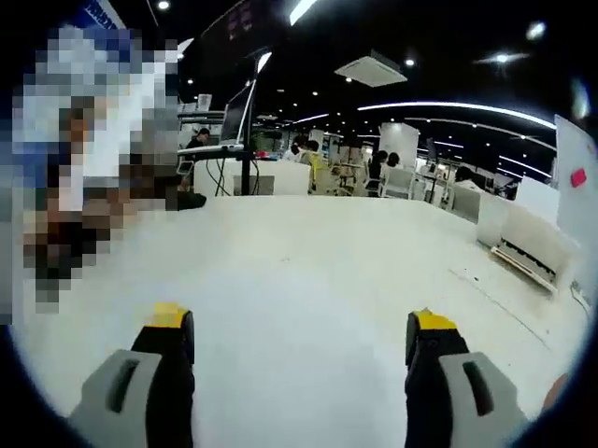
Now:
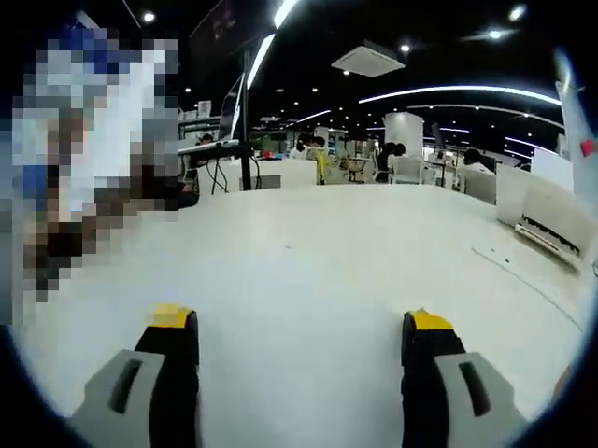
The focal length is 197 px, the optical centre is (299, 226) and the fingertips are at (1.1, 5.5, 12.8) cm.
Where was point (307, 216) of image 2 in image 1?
[308, 228]
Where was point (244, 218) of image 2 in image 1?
[244, 225]
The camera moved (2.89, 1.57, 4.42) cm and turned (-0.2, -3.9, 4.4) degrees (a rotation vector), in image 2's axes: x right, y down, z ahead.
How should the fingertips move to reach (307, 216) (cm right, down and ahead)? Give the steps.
Same point in image 1: (308, 228)
Lens distortion: small
With the camera's turn undone = (308, 228) rotated by (0.2, 3.9, -4.4) degrees = (322, 226)
Disparity in x = 322 - 307 = 15 px
Pixels from centre = 322 - 299 = 23 px
Depth = (focal length × move right - pixels from centre × move ahead) / disparity = (197 × 2.89 - 23 × 4.42) / 15 = (569.33 - 101.66) / 15 = 467.67 / 15 = 31.2 cm
Right of the camera = (x - centre x) × depth / focal length = (307 - 299) × 31.2 / 197 = 1.3 cm
Down from the camera = (y - centre y) × depth / focal length = (216 - 226) × 31.2 / 197 = -1.6 cm
From the fingertips = (right, down, depth) - fingertips = (1.3, -1.6, 31.2) - (1.1, 5.5, 12.8) = (0.2, -7.1, 18.4) cm
If I closed now, would that point be between the fingertips? no
